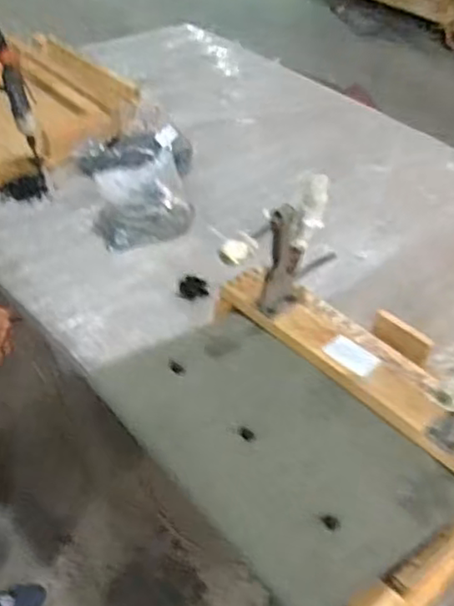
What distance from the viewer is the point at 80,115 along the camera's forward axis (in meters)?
1.567

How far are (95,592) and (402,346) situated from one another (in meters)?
0.887

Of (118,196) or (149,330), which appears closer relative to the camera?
(149,330)

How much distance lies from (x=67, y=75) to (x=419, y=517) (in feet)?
4.363

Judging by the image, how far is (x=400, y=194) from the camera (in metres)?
1.519

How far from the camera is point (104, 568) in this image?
140.9cm

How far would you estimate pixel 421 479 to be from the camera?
2.696ft

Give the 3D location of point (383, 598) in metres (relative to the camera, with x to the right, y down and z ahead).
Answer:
(0.189, 0.358, 0.773)

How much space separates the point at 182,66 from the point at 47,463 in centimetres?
143.0

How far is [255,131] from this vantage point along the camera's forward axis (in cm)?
203.1

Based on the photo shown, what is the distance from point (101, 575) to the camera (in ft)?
4.600

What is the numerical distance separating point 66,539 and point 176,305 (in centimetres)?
67.7

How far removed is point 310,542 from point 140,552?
82.1cm

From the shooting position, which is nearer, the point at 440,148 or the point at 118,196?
the point at 118,196

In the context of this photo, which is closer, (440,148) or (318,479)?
(318,479)

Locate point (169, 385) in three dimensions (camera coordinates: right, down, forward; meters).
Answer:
(-0.081, 0.116, 0.896)

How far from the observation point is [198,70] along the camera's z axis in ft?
7.287

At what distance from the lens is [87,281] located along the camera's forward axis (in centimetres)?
118.4

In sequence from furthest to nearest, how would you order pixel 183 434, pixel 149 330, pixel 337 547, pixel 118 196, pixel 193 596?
pixel 193 596, pixel 118 196, pixel 149 330, pixel 183 434, pixel 337 547

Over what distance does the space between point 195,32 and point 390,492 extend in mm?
1915

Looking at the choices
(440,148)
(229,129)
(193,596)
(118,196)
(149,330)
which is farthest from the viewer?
(229,129)

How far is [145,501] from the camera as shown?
1475 millimetres

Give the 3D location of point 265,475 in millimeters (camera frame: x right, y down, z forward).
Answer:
(47, 210, 778)
